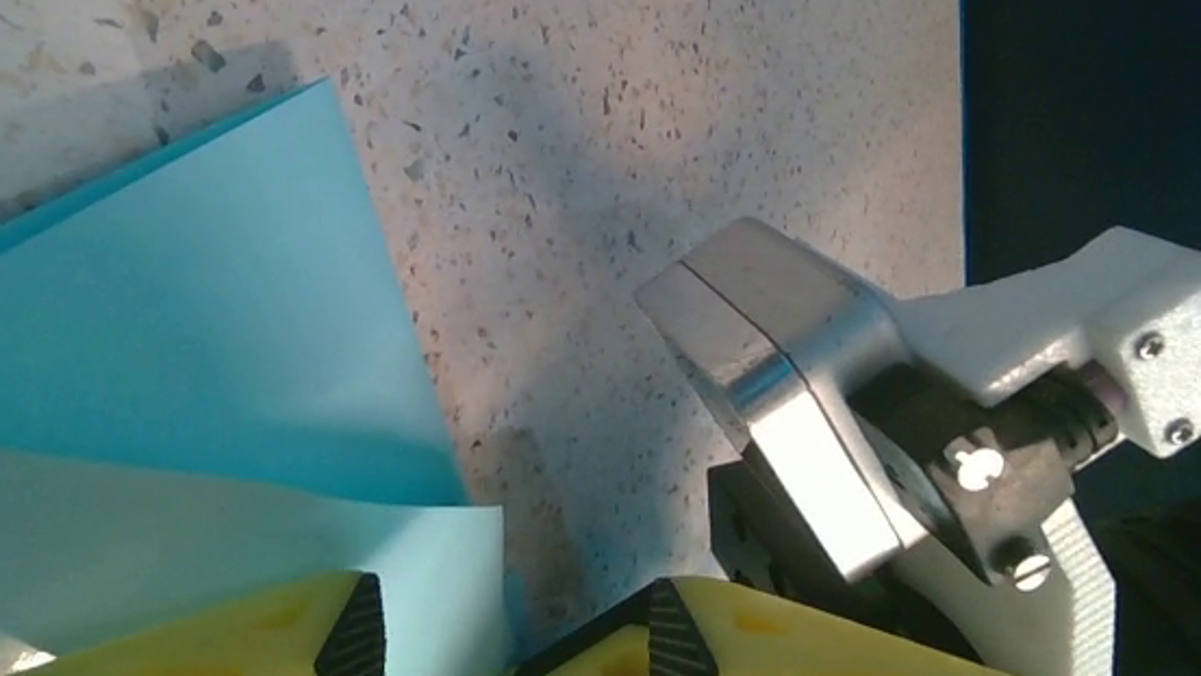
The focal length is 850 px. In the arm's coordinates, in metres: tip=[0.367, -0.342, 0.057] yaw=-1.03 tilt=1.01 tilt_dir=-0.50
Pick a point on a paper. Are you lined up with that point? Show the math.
Paper: at (68, 555)
Going straight down, the gripper lands at: (292, 547)
Gap right in the image ≈ -0.030 m
Gap up in the image ≈ 0.006 m
Image right, in the arm's axes = (cos(yaw), sin(yaw)) = (cos(-1.03), sin(-1.03)) = (0.515, -0.857)
Image up, in the arm's axes = (-sin(yaw), cos(yaw)) = (0.857, 0.515)
Move = gap right × image right + gap up × image up = -0.030 × (0.515, -0.857) + 0.006 × (0.857, 0.515) = (-0.010, 0.029) m
Target = tip + move = (0.367, -0.342) + (-0.010, 0.029) = (0.357, -0.313) m
Distance to move = √((-0.010)² + 0.029²) = 0.031 m
Lined up (within 0.02 m)? 0.031 ≥ 0.02, so no
